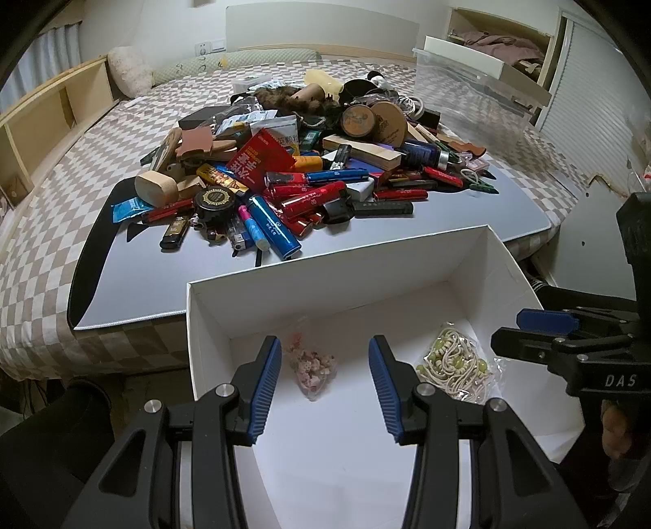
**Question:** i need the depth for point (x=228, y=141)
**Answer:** 29.6 cm

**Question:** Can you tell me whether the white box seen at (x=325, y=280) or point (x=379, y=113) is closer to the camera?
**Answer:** the white box seen at (x=325, y=280)

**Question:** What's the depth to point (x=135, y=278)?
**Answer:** 21.0 cm

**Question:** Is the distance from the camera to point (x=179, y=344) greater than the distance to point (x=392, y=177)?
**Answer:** no

